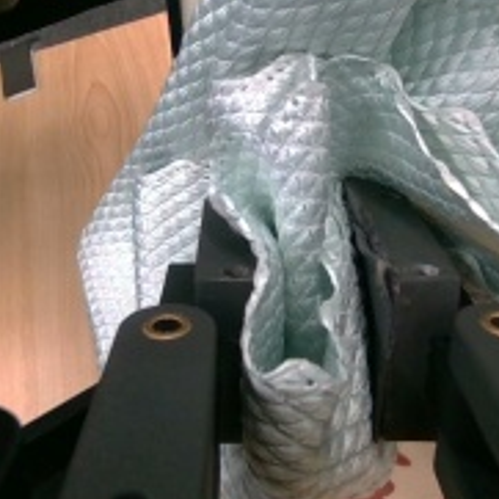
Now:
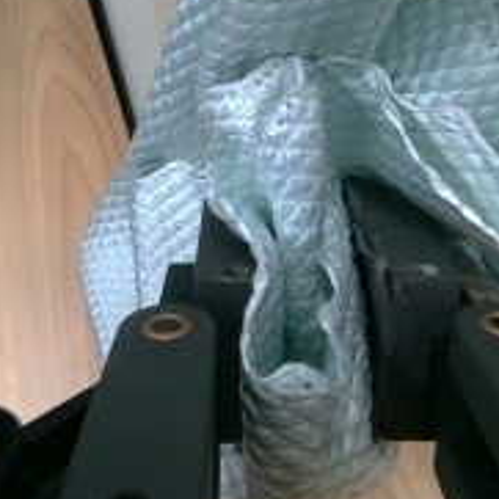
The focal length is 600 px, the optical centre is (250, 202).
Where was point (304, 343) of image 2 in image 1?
moved
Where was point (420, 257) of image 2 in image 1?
on the gripper
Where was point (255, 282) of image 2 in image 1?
moved
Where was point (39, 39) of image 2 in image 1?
hidden
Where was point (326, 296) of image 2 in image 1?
moved
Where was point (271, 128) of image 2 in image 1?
moved
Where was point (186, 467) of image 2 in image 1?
on the gripper
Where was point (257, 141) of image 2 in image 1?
moved
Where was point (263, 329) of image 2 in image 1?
moved
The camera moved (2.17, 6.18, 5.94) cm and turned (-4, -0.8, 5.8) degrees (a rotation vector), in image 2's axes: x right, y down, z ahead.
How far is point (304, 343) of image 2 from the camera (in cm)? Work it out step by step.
Match in image 1: it moved, so can't triangulate
Depth by eye ≈ 8.2 cm
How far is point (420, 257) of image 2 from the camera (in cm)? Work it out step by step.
Match in image 1: it moves with the camera, so can't triangulate
Depth by eye ≈ 7.7 cm
